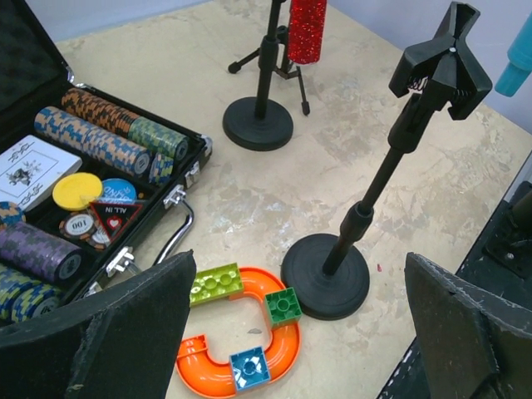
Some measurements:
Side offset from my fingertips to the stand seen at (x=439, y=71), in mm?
Lining my fingers up with the stand seen at (x=439, y=71) takes a sideways move of 73 millimetres to the right.
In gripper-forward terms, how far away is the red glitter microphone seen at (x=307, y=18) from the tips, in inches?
Ignoring sideways offset, the red glitter microphone seen at (x=307, y=18) is ahead of the fingertips along the gripper's axis by 12.8 inches.
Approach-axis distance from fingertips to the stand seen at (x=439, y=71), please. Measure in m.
The forward distance from the fingertips along the gripper's axis to the stand seen at (x=439, y=71) is 0.099 metres.
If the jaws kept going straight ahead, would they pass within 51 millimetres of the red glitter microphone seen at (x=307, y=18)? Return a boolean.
True
